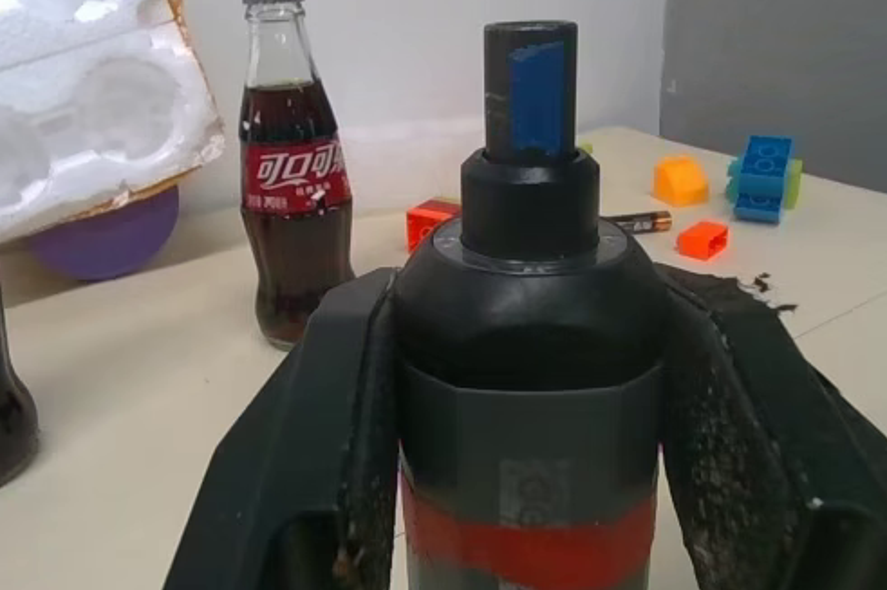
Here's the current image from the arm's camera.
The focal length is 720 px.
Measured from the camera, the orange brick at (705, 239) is 456 millimetres away.
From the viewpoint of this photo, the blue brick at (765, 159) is 518 millimetres away.
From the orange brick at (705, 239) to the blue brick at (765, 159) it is 107 millimetres.
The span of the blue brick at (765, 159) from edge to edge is 31 millimetres.
